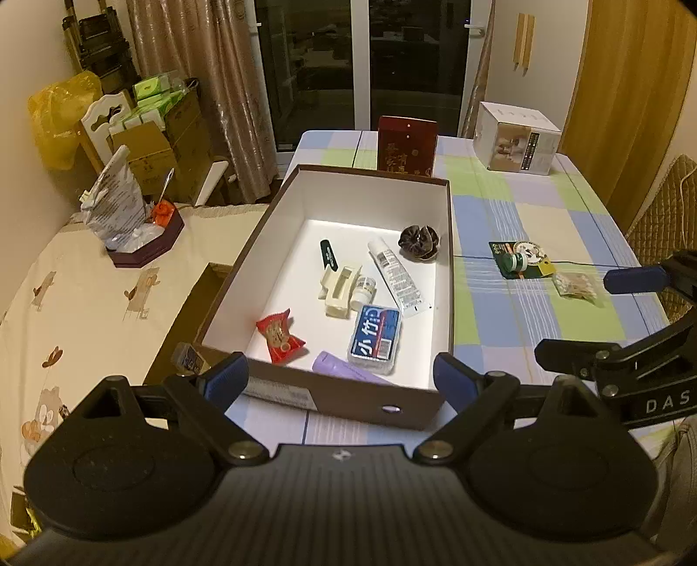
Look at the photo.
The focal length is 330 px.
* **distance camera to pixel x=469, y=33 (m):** 1.30
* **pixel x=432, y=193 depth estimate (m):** 0.49
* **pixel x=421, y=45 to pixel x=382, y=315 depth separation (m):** 1.05
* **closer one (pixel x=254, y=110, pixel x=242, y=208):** pixel x=242, y=208
